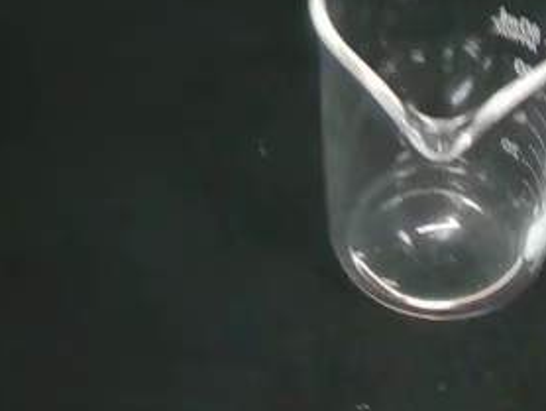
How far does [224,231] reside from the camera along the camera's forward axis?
28.8 centimetres

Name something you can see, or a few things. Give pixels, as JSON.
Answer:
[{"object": "beaker", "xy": [454, 109]}]

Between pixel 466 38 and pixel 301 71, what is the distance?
7.1 cm

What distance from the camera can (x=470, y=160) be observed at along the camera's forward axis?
0.738 feet

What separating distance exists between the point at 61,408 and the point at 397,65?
10.4 cm

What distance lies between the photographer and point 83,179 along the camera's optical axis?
0.987 ft

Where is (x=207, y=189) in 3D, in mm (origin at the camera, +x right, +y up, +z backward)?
(-16, 4, -296)

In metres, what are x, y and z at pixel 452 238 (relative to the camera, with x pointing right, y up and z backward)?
(0.036, -0.007, -0.246)

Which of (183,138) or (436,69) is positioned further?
(183,138)

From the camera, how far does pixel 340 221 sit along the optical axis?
0.261 metres

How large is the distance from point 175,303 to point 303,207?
0.040 m

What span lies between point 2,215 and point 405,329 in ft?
0.338

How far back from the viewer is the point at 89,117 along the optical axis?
1.030 ft

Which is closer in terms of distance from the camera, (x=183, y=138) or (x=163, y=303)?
(x=163, y=303)

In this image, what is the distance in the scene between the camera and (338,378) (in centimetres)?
26.2

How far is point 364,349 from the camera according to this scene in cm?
26.6

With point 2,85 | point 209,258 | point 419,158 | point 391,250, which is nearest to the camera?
point 419,158

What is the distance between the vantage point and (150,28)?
1.093 feet
